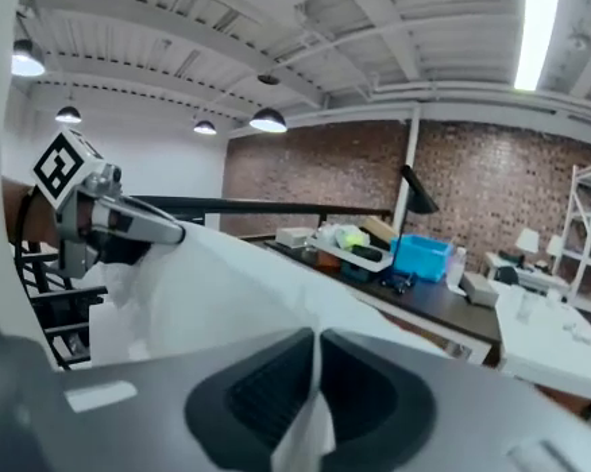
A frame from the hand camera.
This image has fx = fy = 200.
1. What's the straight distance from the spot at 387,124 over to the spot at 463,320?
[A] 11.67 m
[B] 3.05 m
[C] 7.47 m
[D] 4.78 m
B
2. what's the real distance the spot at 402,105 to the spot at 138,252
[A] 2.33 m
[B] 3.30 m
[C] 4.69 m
B
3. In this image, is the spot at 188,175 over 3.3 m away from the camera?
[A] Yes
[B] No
A
